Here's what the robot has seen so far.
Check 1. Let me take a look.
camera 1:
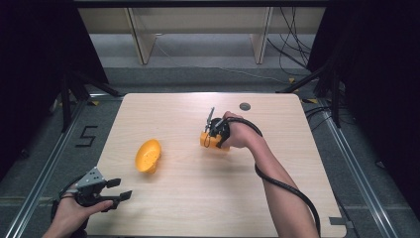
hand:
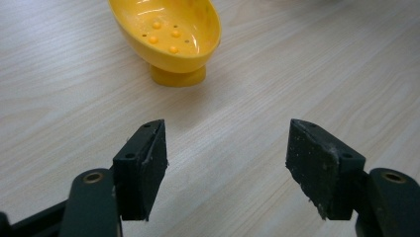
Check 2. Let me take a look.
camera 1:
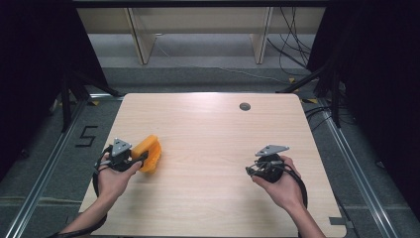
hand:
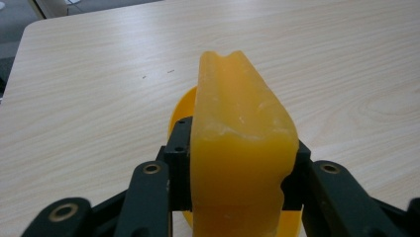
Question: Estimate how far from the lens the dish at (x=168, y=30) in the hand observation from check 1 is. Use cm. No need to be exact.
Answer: 20 centimeters

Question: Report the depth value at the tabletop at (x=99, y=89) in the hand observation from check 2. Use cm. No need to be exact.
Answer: 24 centimeters

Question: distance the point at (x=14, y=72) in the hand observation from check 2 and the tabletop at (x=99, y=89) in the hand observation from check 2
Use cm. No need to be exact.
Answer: 12 centimeters

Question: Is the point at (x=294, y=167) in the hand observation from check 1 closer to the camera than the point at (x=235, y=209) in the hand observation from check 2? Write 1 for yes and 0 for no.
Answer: 0

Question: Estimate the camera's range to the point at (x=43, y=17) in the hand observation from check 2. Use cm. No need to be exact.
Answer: 113 centimeters

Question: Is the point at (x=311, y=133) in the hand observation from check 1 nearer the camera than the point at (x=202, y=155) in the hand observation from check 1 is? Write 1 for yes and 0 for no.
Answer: 1

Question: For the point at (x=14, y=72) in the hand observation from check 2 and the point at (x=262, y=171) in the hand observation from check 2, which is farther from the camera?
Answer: the point at (x=14, y=72) in the hand observation from check 2

